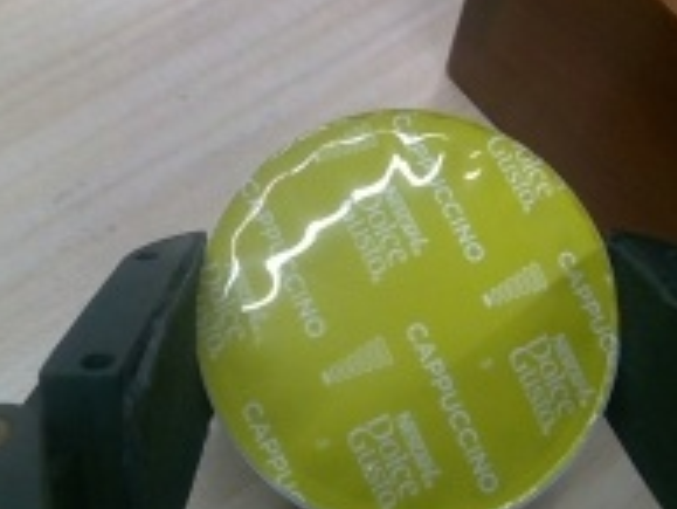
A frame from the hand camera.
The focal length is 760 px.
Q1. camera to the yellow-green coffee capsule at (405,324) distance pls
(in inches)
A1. About 3.3 in from the camera.

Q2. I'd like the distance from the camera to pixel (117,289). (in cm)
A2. 8.3 cm or so.

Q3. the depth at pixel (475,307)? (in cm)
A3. Maybe 8.4 cm.

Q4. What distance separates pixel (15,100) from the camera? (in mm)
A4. That's 148 mm.

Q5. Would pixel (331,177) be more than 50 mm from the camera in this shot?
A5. Yes

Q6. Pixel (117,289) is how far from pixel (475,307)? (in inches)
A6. The distance is about 1.5 in.

